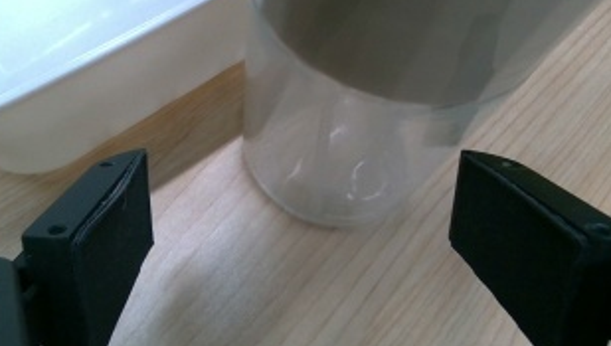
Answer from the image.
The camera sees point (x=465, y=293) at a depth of 14.6 cm.
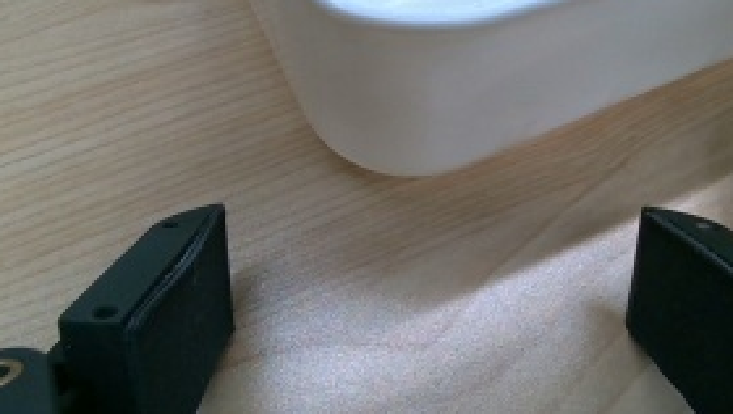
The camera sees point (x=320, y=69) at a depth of 8.8 cm.
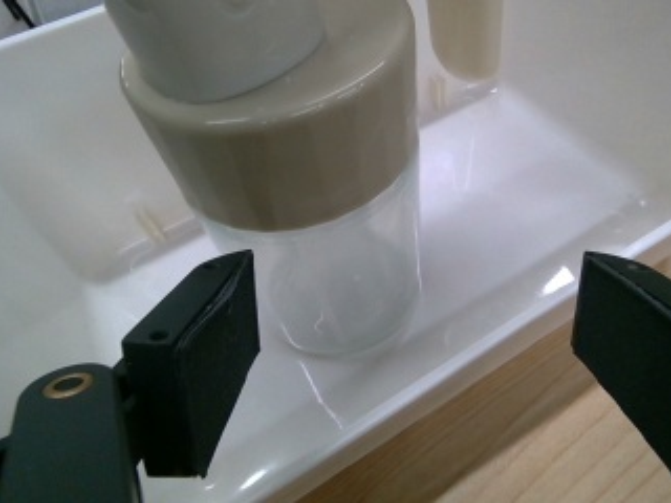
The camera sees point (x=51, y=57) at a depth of 15.4 cm.
